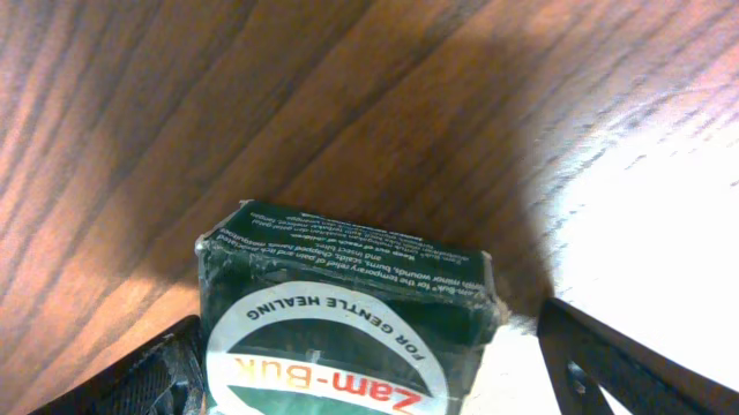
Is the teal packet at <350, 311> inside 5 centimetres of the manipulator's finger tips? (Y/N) Y.
